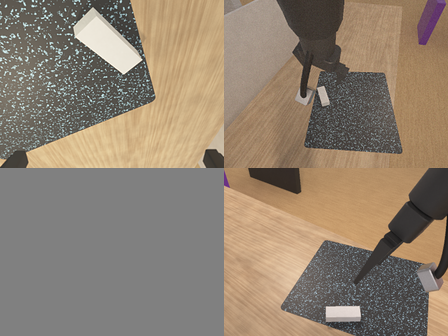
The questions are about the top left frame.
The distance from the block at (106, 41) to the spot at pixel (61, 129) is 197 millimeters.
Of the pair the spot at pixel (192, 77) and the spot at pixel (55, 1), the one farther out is the spot at pixel (192, 77).
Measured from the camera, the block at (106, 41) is 207 millimeters away.
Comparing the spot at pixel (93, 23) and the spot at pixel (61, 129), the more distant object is the spot at pixel (61, 129).
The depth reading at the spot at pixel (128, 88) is 302 millimeters.
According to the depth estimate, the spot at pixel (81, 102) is 299 millimeters from the camera.
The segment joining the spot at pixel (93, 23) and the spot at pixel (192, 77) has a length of 207 millimeters.
